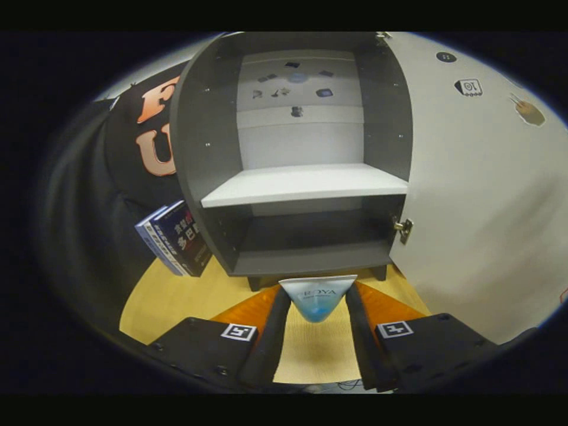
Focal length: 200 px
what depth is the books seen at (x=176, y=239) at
48.2 cm
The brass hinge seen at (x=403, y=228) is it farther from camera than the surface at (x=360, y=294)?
Yes
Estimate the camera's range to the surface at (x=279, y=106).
48.6 cm
